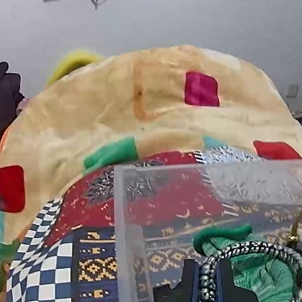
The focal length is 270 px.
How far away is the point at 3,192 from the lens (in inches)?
18.60

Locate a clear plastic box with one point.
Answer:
(165, 178)

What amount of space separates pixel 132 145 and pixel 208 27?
3.782ft

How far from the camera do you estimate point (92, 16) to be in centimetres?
123.6

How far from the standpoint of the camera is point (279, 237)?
0.224m

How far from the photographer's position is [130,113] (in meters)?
0.582

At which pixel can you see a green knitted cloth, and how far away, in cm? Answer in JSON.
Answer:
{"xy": [266, 280], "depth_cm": 12.2}

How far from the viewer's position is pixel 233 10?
130.5 cm

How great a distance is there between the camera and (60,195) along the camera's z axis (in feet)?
1.384

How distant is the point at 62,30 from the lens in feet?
4.081

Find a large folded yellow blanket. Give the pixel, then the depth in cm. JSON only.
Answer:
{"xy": [165, 108], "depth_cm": 58.8}

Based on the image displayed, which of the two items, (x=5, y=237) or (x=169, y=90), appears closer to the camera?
(x=5, y=237)

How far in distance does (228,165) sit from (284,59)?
1594 millimetres

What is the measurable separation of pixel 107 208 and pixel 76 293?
106 millimetres

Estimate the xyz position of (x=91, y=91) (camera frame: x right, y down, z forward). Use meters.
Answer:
(-0.137, -0.136, 0.604)

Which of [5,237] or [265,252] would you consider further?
[5,237]

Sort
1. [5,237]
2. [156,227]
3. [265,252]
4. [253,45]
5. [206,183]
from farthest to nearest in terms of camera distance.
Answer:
[253,45], [5,237], [156,227], [206,183], [265,252]

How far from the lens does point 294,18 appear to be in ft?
4.404

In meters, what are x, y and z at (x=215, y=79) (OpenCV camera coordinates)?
(0.150, -0.178, 0.639)

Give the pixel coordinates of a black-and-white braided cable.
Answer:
(253, 249)

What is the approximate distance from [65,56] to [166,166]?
4.287 feet
